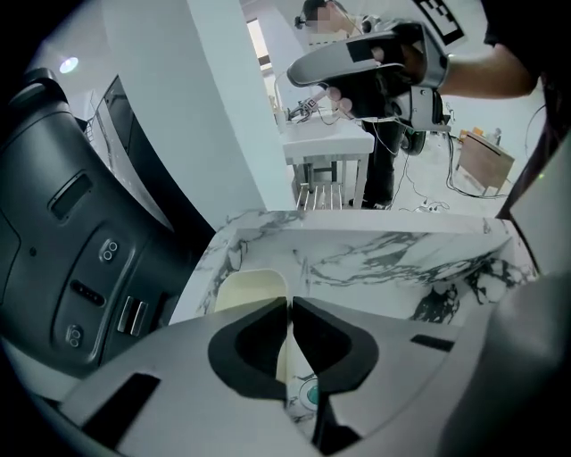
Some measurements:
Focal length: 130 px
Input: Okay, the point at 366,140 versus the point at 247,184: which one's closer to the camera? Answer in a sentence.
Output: That would be the point at 247,184.
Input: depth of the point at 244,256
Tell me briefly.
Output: 6.9 inches or so.
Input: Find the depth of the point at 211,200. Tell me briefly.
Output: Maybe 12.1 inches.
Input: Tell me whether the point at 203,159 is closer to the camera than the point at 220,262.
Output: no
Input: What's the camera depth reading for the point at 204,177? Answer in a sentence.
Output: It's 9.9 inches away.
